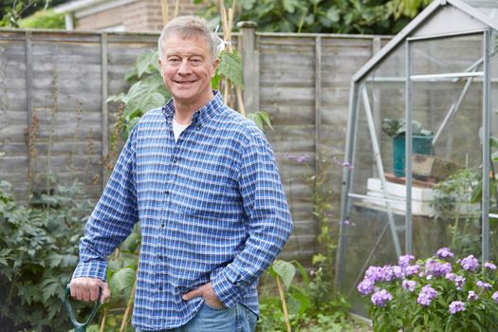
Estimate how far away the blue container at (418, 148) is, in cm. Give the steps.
Opposite edges: (403, 133), (403, 176)
Real size ≈ 27.4 cm
Apparent size = 176 - 133 = 43 px
Focal length ≈ 940 px
Distance = focal length * real size / apparent size = 940 * 27.4 / 43 = 599.0 cm
